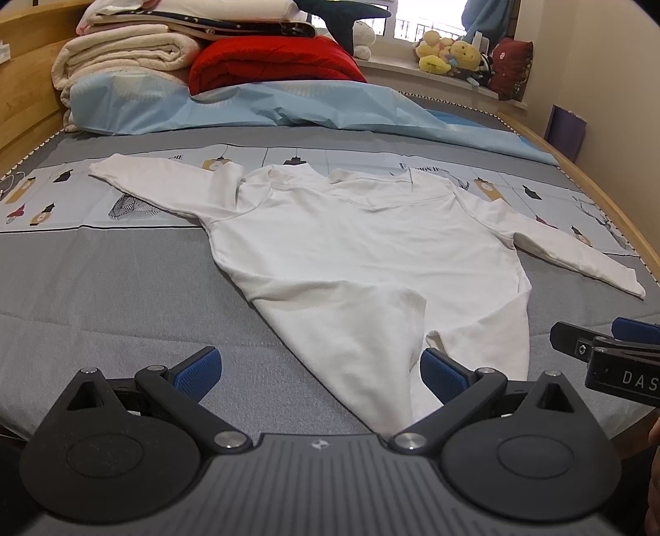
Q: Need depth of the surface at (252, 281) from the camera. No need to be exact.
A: Roughly 14 in
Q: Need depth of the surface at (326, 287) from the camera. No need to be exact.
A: Roughly 13 in
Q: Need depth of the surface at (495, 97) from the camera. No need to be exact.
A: Roughly 47 in
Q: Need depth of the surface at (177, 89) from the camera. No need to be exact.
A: Roughly 30 in
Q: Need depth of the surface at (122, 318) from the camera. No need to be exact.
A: Roughly 12 in
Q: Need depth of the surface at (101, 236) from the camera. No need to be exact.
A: Roughly 16 in
